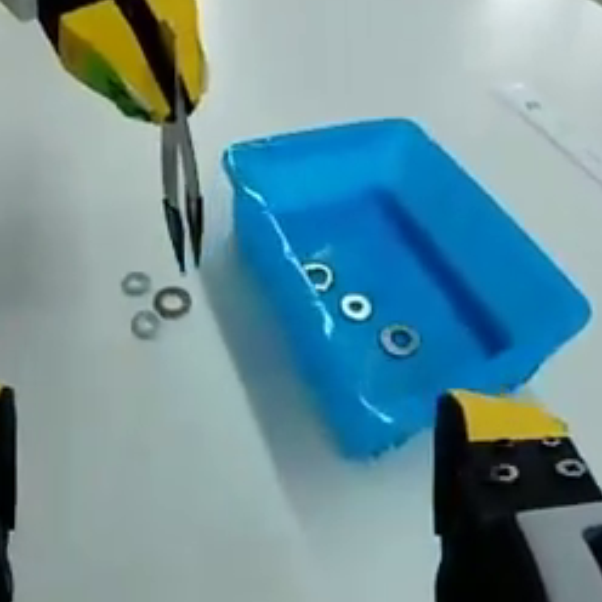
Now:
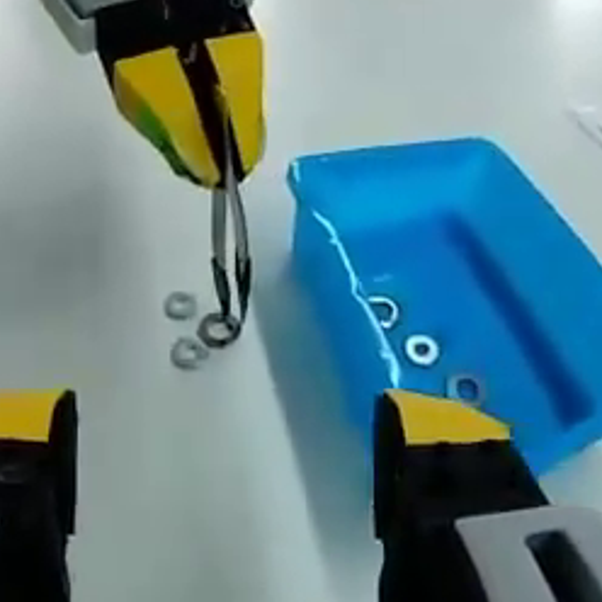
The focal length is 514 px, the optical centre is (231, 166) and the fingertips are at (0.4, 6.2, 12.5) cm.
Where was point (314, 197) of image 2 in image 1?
[248, 178]
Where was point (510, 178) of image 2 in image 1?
[432, 154]
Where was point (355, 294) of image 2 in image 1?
[292, 261]
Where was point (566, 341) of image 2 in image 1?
[489, 291]
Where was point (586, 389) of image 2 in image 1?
[507, 330]
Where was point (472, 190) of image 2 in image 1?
[396, 167]
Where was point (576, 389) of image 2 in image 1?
[499, 331]
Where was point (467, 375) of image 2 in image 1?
[399, 326]
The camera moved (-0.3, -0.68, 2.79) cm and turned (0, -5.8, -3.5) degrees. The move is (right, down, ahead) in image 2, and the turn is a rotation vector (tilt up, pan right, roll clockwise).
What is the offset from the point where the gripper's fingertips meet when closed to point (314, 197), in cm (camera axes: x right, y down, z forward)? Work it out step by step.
In image 1: (248, 178)
Lens distortion: small
Corrected for the turn = (248, 178) rotated by (0, 5.8, 3.5) degrees = (300, 181)
Disparity in y = 181 - 197 = -16 px
Pixels from centre = 181 - 166 = 15 px
Depth = (focal length * move down - pixels from centre * move ahead) / disparity = (514 * (-0.68) - 15 * 2.79) / (-16) = (-349.52 - 41.85) / (-16) = -391.37 / (-16) = 24.5 cm
Right of the camera = (x - centre x) * depth / focal length = (314 - 231) * 24.5 / 514 = 4.0 cm
Down from the camera = (y - centre y) * depth / focal length = (197 - 166) * 24.5 / 514 = 1.5 cm
From the fingertips = (right, down, depth) - fingertips = (4.0, 1.5, 24.5) - (0.4, 6.2, 12.5) = (3.6, -4.7, 12.0) cm
Would the fingertips close on that exact spot? no
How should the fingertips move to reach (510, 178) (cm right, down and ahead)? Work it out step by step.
In image 1: (432, 154)
Lens distortion: too large to triangulate
Depth ~ 23.8 cm
Right of the camera ~ 14.5 cm
Down from the camera ~ 0.6 cm
From the fingertips = (right, down, depth) - fingertips = (14.5, 0.6, 23.8) - (0.4, 6.2, 12.5) = (14.1, -5.6, 11.3) cm
Would the fingertips close on that exact spot? no
